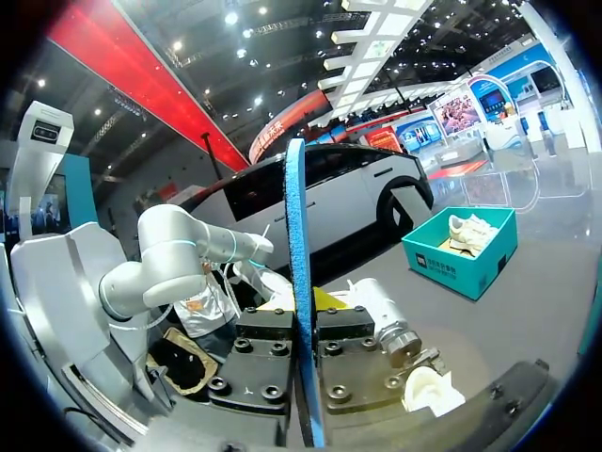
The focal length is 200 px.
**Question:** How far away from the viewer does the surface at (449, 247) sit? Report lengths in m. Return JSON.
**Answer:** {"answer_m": 0.67}

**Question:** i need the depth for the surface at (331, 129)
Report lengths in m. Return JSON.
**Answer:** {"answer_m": 6.66}

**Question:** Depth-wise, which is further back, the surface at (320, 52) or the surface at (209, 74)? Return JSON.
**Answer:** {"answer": "surface at (320, 52)"}

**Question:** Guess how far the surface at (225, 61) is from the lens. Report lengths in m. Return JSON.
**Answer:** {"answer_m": 3.83}

